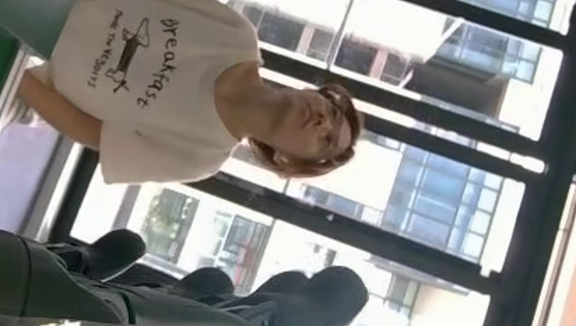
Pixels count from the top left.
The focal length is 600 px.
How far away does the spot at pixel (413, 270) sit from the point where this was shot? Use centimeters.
Roughly 251 centimeters
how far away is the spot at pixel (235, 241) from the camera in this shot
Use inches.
Roughly 101 inches
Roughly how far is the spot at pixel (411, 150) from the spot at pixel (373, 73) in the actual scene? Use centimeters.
Roughly 39 centimeters
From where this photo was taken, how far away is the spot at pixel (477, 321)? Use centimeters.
Roughly 245 centimeters
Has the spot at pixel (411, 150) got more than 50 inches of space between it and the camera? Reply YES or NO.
YES
